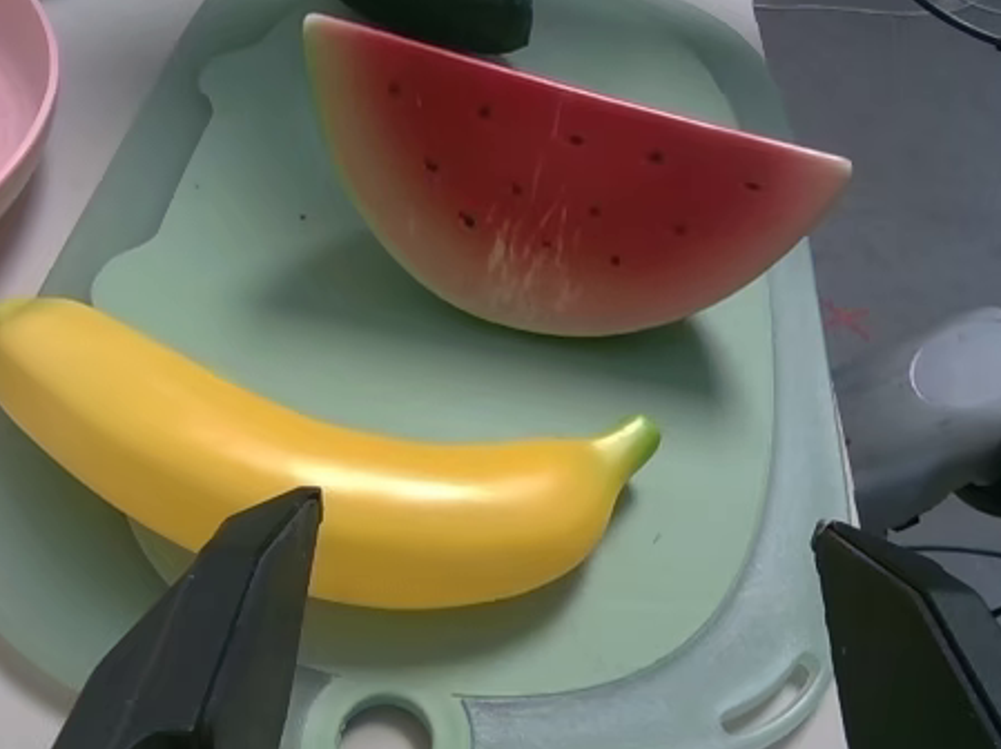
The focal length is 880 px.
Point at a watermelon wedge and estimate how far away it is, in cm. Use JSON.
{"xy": [562, 197], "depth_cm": 21.3}
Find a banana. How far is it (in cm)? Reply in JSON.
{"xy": [384, 487], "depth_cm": 17.5}
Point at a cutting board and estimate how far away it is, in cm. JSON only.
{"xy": [297, 375], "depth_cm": 22.7}
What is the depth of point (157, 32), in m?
0.304
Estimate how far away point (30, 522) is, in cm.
19.6
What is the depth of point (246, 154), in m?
0.271
